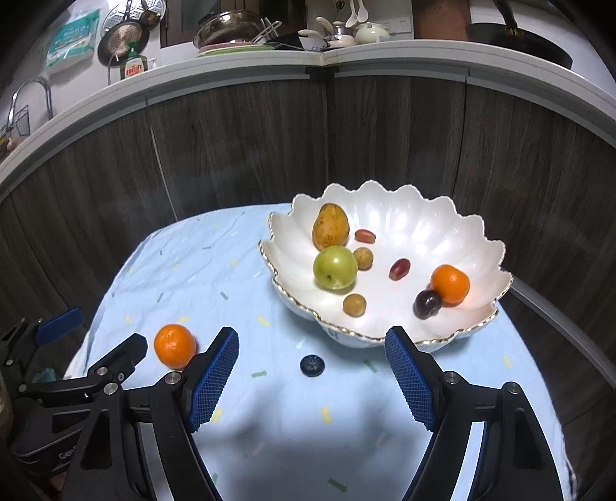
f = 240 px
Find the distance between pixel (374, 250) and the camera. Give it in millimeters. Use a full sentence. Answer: The depth of pixel (374, 250) is 320mm.
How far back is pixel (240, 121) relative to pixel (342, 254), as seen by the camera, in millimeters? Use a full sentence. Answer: Along the optical axis, pixel (240, 121) lies beyond pixel (342, 254) by 203mm.
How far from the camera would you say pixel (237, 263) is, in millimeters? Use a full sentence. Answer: Relative to the camera, pixel (237, 263) sits at a depth of 321mm.
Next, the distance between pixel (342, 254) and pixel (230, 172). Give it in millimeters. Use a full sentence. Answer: Pixel (342, 254) and pixel (230, 172) sit about 398mm from each other.
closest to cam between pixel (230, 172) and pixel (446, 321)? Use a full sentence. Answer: From the camera's viewpoint, the closer of pixel (230, 172) and pixel (446, 321) is pixel (446, 321).
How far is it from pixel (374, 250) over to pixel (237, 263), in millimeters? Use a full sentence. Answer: The distance separating pixel (374, 250) and pixel (237, 263) is roughly 191mm.
